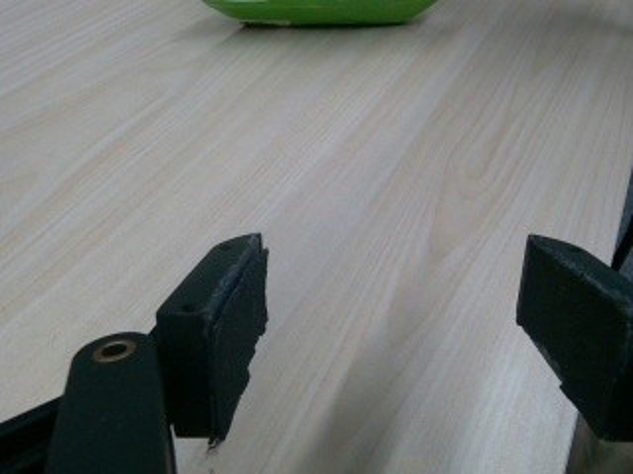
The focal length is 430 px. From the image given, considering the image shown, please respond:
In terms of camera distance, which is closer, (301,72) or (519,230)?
(519,230)

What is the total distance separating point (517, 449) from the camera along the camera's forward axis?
13.2 cm

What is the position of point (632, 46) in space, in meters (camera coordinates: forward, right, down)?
(0.268, 0.212, -0.129)

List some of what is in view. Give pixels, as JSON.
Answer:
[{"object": "green bag", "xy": [323, 8]}]

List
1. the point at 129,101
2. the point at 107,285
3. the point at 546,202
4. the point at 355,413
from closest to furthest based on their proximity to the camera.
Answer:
1. the point at 355,413
2. the point at 107,285
3. the point at 546,202
4. the point at 129,101

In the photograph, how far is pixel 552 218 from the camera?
7.30 inches

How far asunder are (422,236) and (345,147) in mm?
60

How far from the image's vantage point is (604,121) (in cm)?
22.5

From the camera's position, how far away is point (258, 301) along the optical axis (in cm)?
9.2

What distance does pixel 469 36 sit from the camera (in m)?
0.267

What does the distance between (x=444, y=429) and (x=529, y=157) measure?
0.142 m

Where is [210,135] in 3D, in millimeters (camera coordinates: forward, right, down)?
(211, -50, -49)

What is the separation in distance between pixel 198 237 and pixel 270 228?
0.029 metres

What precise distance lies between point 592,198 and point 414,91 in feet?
0.351

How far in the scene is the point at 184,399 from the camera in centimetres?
7.2

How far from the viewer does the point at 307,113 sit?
221mm

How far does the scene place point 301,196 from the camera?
0.191 m

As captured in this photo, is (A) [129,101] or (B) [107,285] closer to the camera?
(B) [107,285]
